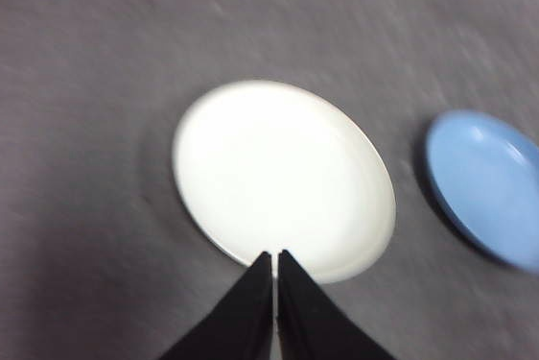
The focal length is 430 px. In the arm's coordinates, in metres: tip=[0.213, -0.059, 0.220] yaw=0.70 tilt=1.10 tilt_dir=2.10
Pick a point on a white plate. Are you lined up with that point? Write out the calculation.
White plate: pixel (283, 178)
Where the gripper would land if lowered straight down: below the picture
Error right in the picture ~ 0.070 m
Error up in the picture ~ 0.191 m
Picture right, in the arm's axes = (cos(yaw), sin(yaw)) = (cos(0.70), sin(0.70)) = (0.765, 0.644)
Picture up, in the arm's axes = (-sin(yaw), cos(yaw)) = (-0.644, 0.765)
Move = error right * picture right + error up * picture up = 0.070 * (0.765, 0.644) + 0.191 * (-0.644, 0.765) = (-0.069, 0.191) m
Goal = tip + move = (0.213, -0.059) + (-0.069, 0.191) = (0.144, 0.132) m
Length of the move = sqrt((-0.069)**2 + 0.191**2) = 0.203 m
Lined up (within 0.02 m)? 0.203 >= 0.02, so no
